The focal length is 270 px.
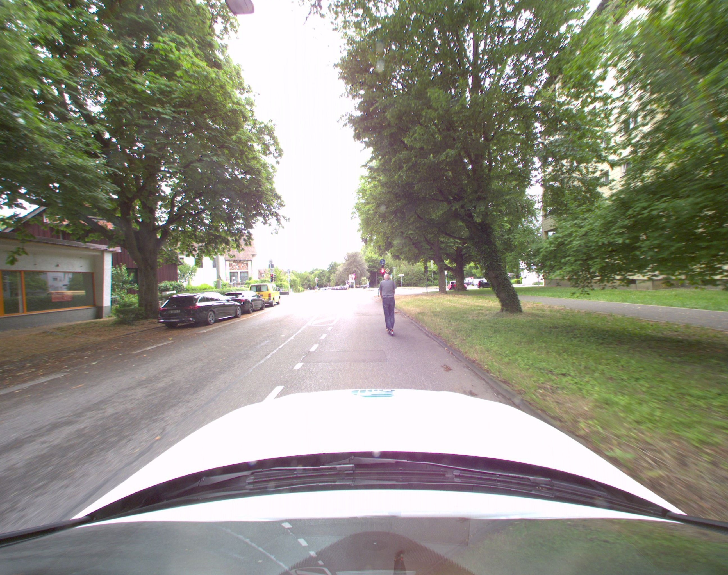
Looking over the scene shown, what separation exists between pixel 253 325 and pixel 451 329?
7957mm

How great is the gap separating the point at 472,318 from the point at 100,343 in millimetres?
11742

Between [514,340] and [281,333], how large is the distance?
6804 mm

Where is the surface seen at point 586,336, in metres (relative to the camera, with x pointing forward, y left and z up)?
(5.81, -4.62, -1.07)

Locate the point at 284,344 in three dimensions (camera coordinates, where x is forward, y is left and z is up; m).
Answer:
(7.21, 2.25, -1.54)

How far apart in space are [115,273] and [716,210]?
82.2ft

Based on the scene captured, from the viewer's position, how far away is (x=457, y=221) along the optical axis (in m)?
9.45

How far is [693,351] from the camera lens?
180 inches

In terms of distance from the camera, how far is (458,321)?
8906 mm

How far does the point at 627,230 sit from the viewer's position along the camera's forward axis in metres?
4.32

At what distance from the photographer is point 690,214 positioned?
3.56 meters

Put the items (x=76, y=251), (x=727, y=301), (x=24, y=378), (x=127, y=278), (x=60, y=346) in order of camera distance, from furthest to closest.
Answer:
(x=127, y=278)
(x=76, y=251)
(x=727, y=301)
(x=60, y=346)
(x=24, y=378)

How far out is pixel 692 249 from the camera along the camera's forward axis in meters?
3.64

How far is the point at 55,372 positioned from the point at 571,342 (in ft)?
33.1

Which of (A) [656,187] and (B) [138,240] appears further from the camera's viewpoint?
(B) [138,240]

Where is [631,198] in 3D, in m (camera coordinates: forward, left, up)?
(3.91, -3.76, 1.24)

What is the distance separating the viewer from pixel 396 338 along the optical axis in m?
7.84

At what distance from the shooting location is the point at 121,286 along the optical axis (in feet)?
58.3

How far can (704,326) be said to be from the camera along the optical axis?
6.18 metres

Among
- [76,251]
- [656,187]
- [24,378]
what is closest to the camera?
[656,187]

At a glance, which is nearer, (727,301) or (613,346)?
(613,346)

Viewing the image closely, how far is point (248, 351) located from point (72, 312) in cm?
1463

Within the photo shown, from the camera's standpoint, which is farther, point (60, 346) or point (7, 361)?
point (60, 346)
